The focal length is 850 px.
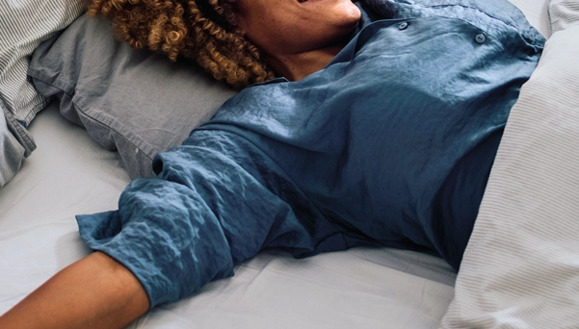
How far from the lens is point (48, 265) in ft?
3.49

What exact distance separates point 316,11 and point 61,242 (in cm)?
52

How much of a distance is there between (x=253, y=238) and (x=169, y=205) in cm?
13

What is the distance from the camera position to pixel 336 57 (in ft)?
4.14

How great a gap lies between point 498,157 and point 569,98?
0.11 m

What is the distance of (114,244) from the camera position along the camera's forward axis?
101 cm

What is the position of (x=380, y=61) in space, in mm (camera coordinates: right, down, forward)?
(121, -140, 1174)

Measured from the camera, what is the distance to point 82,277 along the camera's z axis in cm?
96

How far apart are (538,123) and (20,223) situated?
0.68 m

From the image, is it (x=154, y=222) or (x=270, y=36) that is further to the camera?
(x=270, y=36)

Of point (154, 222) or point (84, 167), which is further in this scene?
point (84, 167)

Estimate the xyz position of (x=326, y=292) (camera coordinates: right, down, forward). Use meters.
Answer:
(0.04, 0.16, 1.08)

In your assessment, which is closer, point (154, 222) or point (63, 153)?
point (154, 222)

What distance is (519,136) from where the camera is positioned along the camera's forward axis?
1.05 m

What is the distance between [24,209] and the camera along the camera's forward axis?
1.16 m

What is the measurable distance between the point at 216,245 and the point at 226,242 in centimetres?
2

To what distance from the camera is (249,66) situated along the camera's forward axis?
1323 mm

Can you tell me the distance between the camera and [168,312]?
103 cm

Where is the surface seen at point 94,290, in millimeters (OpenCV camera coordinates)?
(-224, 145, 959)

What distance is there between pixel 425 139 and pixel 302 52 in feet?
1.04

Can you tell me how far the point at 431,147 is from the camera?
1100 mm
